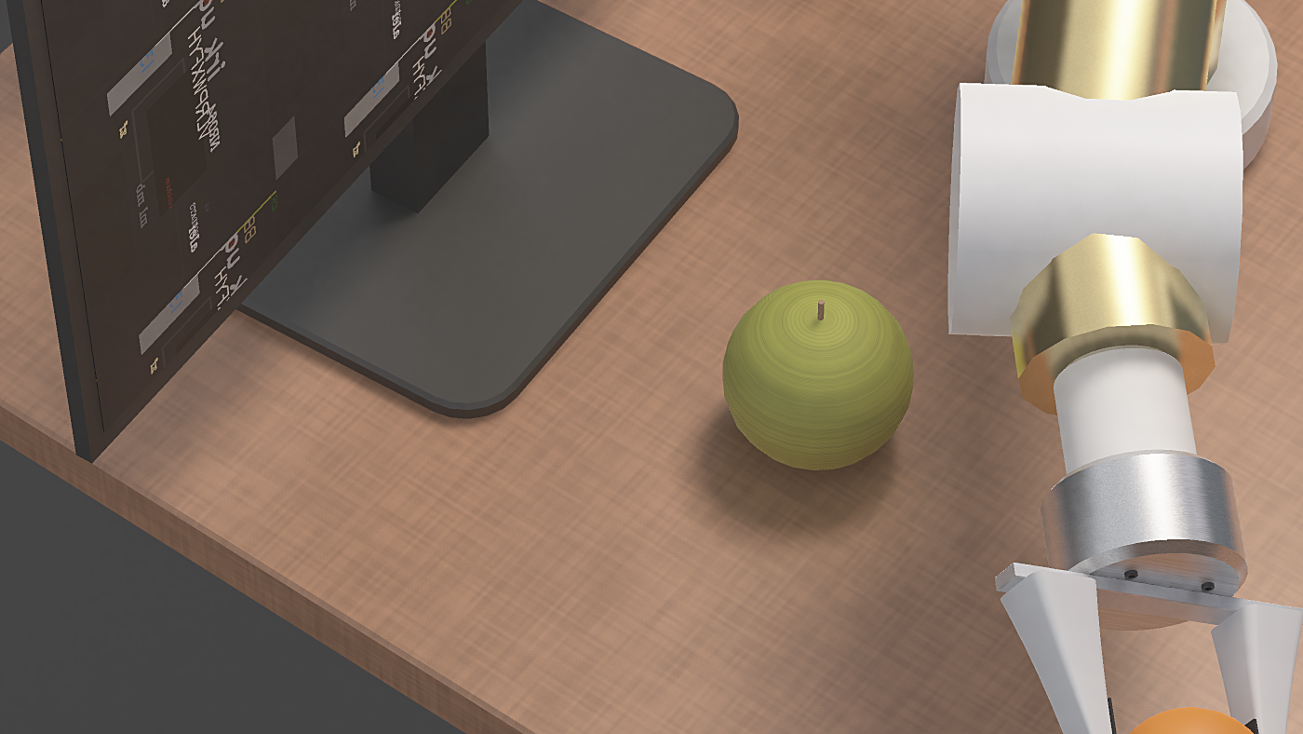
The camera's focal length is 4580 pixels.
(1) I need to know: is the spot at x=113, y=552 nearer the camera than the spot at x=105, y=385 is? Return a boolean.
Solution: false
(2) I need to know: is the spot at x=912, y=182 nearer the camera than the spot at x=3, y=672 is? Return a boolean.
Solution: true
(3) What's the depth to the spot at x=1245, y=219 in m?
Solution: 2.01 meters
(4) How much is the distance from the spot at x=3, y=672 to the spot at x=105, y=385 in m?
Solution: 1.24 meters
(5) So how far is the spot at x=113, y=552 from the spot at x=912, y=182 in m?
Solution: 1.16 meters
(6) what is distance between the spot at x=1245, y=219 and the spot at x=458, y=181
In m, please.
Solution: 0.35 meters
